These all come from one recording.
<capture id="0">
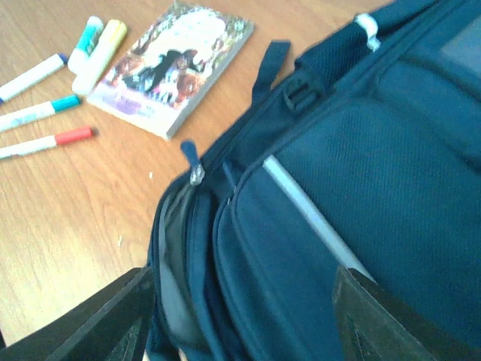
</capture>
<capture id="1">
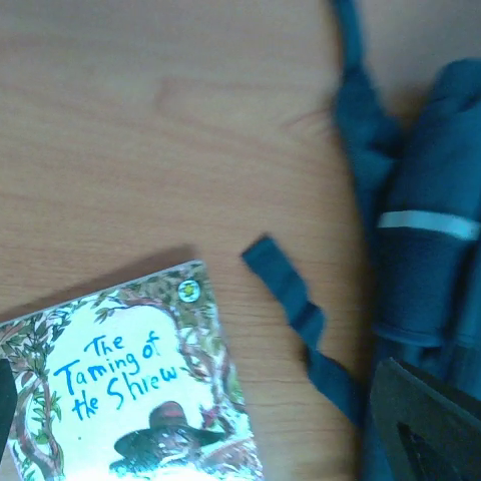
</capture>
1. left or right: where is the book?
left
